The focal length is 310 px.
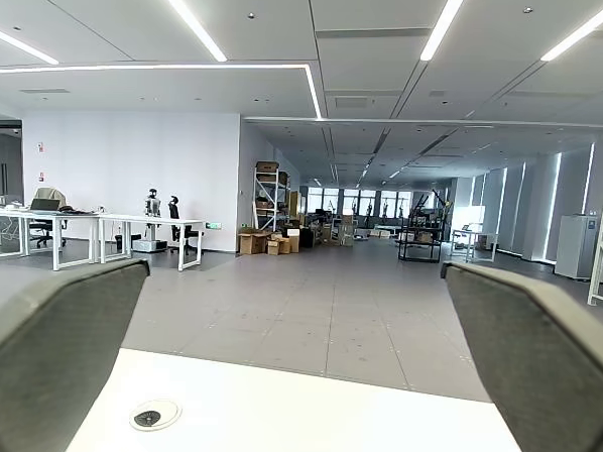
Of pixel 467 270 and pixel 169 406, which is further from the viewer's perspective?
pixel 169 406

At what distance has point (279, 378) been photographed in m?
0.450

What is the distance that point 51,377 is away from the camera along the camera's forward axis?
0.197 feet

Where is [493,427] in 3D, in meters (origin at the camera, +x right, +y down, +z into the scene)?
(0.234, 0.245, 0.359)

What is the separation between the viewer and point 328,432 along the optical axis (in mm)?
342

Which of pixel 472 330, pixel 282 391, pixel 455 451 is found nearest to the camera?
pixel 472 330

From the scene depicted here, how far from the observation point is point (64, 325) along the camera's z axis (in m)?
0.064

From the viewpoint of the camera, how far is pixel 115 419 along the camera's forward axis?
346 mm

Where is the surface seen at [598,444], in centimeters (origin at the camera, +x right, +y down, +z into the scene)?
(5.2, 3.8, 5.0)

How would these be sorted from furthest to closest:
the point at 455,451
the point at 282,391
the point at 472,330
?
the point at 282,391 > the point at 455,451 > the point at 472,330

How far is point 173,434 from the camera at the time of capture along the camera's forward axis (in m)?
0.327

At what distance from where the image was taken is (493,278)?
0.076 m

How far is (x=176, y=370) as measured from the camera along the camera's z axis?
459 mm

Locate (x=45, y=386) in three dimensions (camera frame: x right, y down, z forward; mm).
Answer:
(-52, 33, 59)

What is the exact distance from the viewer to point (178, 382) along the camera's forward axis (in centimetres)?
42.7

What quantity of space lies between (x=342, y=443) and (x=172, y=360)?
0.309m

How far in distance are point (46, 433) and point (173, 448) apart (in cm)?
32.6

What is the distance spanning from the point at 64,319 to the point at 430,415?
17.37 inches

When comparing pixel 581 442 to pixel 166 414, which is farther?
pixel 166 414

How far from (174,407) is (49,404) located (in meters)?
0.384

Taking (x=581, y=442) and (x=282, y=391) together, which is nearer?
(x=581, y=442)

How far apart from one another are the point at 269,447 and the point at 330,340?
1803 mm

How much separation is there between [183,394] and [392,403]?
28.6cm
